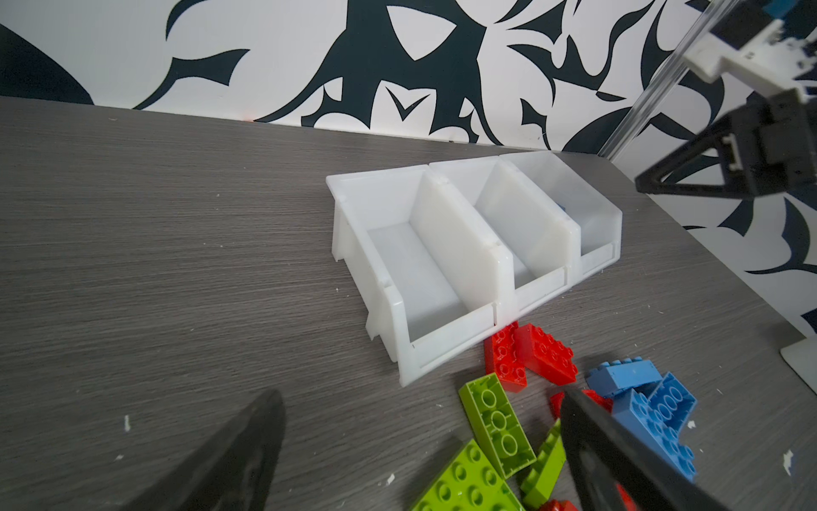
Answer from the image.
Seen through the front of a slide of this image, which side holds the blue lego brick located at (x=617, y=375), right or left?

right

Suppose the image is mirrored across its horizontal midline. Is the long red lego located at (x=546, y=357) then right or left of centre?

right

